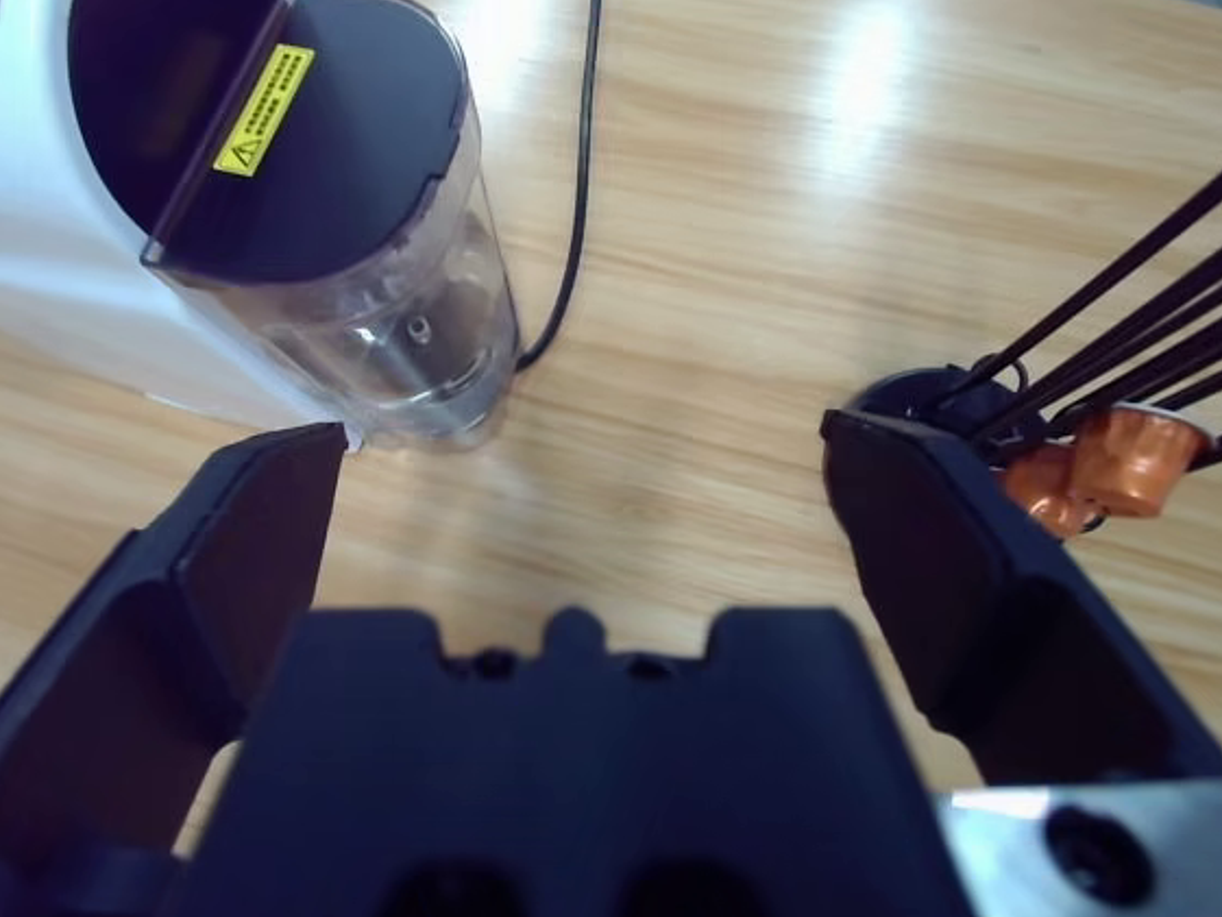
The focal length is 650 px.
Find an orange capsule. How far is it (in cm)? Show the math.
Position in the image: (1135, 449)
Edge pixels: (1104, 504), (1160, 411)
Size in pixels = sqrt((1160 - 1104)**2 + (504 - 411)**2) = 109 px
True size ~ 2.9 cm
Depth = focal length * true size / size in pixels = 650 * 2.9 / 109 = 17.3 cm
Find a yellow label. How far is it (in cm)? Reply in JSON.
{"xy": [288, 62], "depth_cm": 18.9}
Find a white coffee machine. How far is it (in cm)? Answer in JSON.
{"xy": [96, 79], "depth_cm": 15.2}
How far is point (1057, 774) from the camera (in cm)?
7.1
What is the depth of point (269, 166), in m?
0.179
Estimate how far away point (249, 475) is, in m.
0.090
